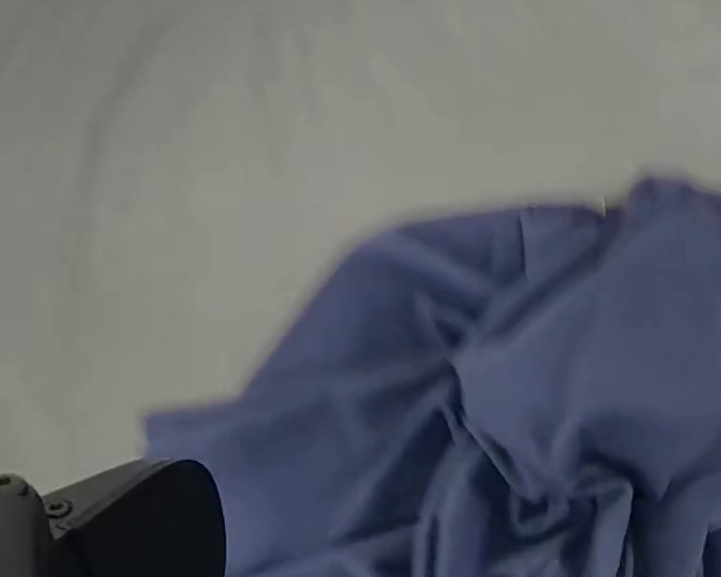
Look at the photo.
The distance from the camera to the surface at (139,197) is 0.351 m.
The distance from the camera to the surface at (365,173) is 0.337 m.
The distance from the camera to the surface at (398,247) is 0.293 m.
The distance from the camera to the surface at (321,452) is 0.243 m.
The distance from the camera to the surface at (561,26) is 0.401 m.
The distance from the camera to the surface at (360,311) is 0.274 m.
